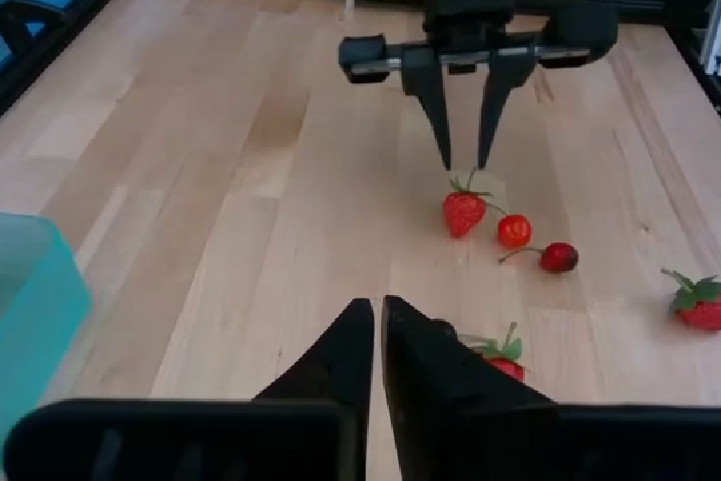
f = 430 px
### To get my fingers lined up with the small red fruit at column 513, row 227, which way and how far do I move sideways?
122 mm to the right.

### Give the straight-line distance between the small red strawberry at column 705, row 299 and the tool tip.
292 mm.

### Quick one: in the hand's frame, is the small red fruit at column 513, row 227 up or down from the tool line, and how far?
43 mm down.

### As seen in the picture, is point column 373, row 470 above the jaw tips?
No.

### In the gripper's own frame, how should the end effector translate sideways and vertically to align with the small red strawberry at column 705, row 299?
233 mm to the right / 75 mm down.

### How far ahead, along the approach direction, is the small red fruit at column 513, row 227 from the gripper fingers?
216 mm.

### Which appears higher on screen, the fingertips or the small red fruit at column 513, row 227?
The small red fruit at column 513, row 227.

